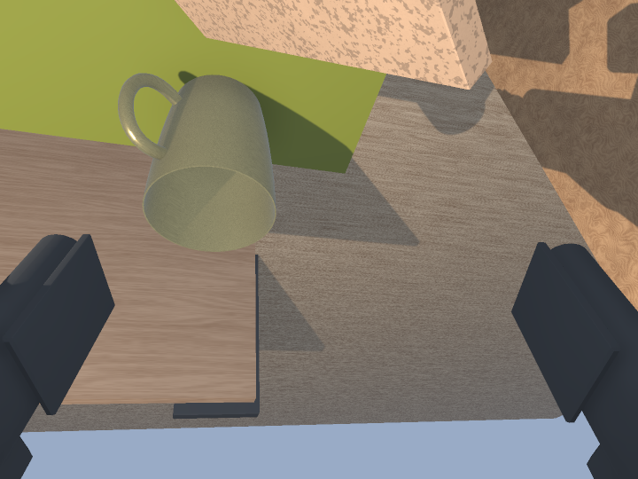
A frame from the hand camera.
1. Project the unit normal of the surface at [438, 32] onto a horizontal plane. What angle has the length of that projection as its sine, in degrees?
~53 degrees
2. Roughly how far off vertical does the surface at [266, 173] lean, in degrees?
~2 degrees
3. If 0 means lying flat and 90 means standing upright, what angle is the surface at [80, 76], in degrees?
~0 degrees
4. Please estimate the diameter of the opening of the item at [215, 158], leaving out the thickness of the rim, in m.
~0.096m
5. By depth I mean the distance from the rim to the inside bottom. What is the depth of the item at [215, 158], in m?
~0.114m
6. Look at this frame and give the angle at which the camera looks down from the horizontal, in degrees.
~37 degrees
